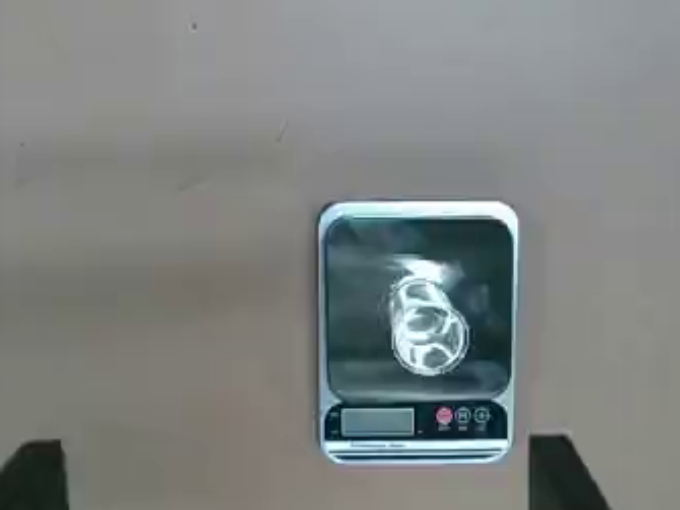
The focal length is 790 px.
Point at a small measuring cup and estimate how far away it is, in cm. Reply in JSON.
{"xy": [423, 320], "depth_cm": 56.9}
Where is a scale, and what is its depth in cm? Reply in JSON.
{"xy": [419, 425], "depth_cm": 59.1}
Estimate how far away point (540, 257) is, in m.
0.596
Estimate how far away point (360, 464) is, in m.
0.613
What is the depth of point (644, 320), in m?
0.604
